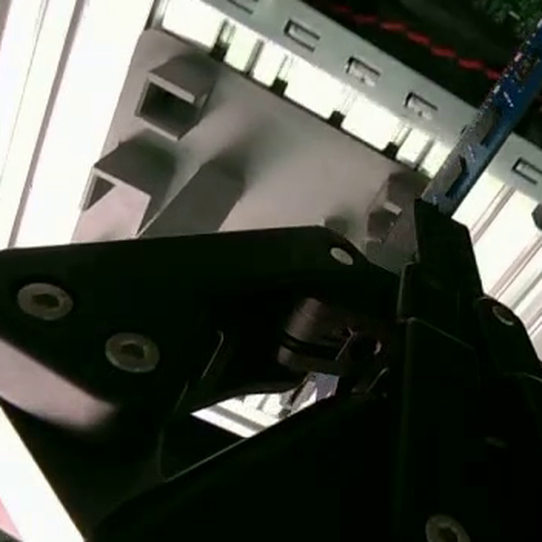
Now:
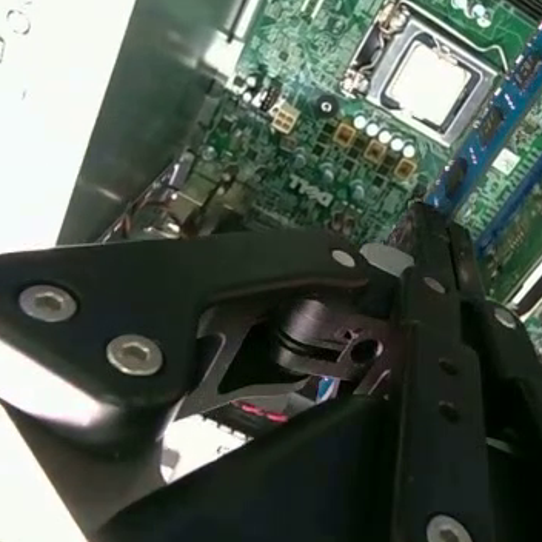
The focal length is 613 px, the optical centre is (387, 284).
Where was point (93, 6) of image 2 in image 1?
out of view
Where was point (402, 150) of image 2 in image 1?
out of view
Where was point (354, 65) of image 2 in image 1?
out of view
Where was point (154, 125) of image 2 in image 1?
out of view
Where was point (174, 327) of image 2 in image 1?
on the gripper
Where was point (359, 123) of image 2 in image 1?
out of view
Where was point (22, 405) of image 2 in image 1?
on the gripper
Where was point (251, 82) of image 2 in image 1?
out of view
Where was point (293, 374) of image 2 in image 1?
on the gripper
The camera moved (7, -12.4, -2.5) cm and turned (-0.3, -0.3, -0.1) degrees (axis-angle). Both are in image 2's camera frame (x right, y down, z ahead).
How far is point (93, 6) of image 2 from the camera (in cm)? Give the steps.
Match in image 1: out of view, so can't triangulate
Depth by eye ≈ 16.2 cm
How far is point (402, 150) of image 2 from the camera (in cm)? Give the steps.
Match in image 1: out of view, so can't triangulate
Depth by eye ≈ 32.3 cm
